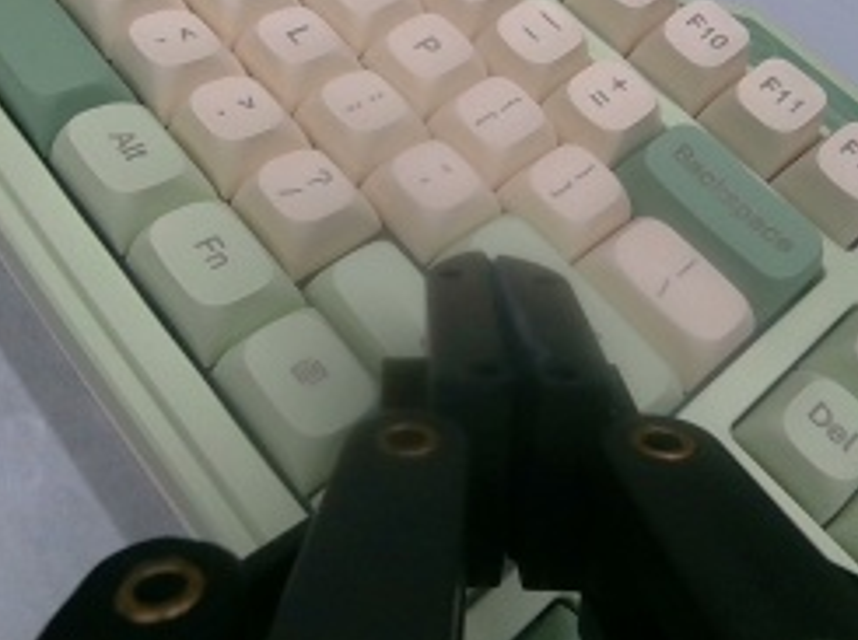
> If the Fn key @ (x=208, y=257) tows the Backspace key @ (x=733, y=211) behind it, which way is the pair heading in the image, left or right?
left
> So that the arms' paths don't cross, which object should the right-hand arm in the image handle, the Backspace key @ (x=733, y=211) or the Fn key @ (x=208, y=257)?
the Backspace key
